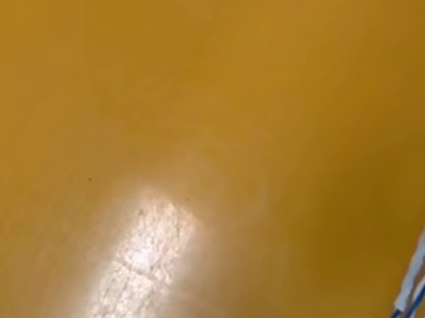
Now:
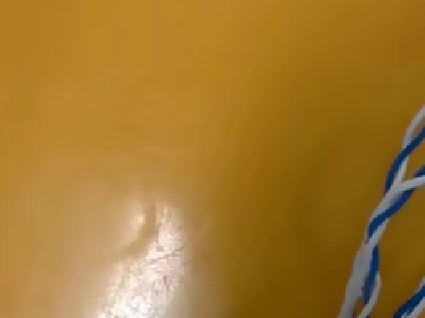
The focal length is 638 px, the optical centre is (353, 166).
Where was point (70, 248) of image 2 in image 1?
[199, 212]
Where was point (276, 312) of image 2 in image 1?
[356, 273]
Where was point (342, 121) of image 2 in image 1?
[422, 127]
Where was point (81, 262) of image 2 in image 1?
[207, 224]
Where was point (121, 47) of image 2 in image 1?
[260, 60]
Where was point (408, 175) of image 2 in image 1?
out of view
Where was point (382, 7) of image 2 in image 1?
out of view
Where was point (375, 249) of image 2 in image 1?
out of view
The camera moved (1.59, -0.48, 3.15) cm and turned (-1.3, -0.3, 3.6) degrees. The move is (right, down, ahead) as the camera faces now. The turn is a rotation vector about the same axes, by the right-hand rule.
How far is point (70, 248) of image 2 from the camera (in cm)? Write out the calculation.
Same point in image 1: (199, 212)
Lens distortion: small
With the camera's turn undone = (199, 212) rotated by (1.3, 0.3, -3.6) degrees = (205, 207)
Shift in x = 205 - 70 = 135 px
Pixels from centre = 205 - 353 = -148 px
Depth = (focal length * move right - pixels from centre * move ahead) / shift = (638 * 1.59 - (-148) * 3.15) / 135 = (1014.42 - (-466.2)) / 135 = 1480.62 / 135 = 11.0 cm
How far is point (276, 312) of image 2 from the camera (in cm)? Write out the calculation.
Same point in image 1: (356, 273)
Lens distortion: small
With the camera's turn undone = (356, 273) rotated by (1.3, 0.3, -3.6) degrees = (366, 258)
Shift in x = 366 - 276 = 90 px
Pixels from centre = 366 - 353 = 13 px
Depth = (focal length * move right - pixels from centre * move ahead) / shift = (638 * 1.59 - 13 * 3.15) / 90 = (1014.42 - 40.95) / 90 = 973.47 / 90 = 10.8 cm
